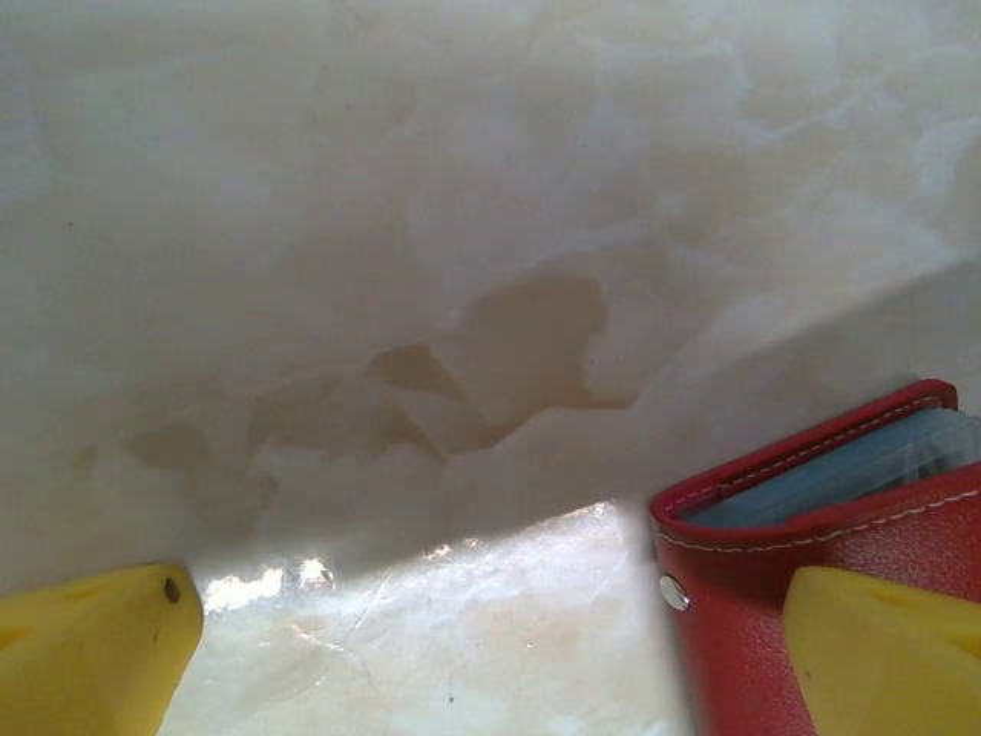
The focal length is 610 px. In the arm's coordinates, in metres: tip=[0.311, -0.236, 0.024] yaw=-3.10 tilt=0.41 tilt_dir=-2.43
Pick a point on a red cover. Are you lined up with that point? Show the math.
Red cover: at (826, 537)
Going straight down, the gripper lands at: (462, 556)
Offset right in the picture ~ 0.053 m
Offset up in the picture ~ 0.008 m
Picture right, in the arm's axes = (cos(yaw), sin(yaw)) = (cos(-3.10), sin(-3.10)) = (-0.999, -0.042)
Picture up, in the arm's axes = (-sin(yaw), cos(yaw)) = (0.042, -0.999)
Move = offset right * picture right + offset up * picture up = 0.053 * (-0.999, -0.042) + 0.008 * (0.042, -0.999) = (-0.053, -0.010) m
Target = tip + move = (0.311, -0.236) + (-0.053, -0.010) = (0.258, -0.246) m
Length of the move = sqrt((-0.053)**2 + (-0.010)**2) = 0.054 m
Lined up (within 0.02 m)? 0.054 >= 0.02, so no
